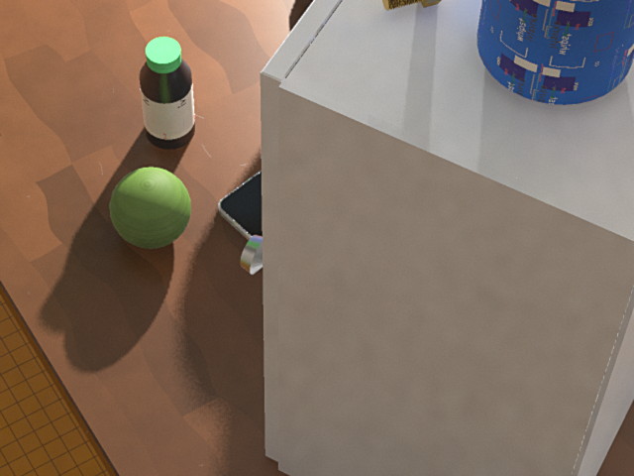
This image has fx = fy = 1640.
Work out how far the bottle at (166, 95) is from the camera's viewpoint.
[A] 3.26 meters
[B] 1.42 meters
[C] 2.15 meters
B
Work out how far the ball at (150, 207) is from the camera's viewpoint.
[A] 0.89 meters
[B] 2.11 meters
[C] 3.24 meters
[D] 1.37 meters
D
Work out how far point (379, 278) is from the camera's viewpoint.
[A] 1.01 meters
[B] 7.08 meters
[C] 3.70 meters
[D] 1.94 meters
A
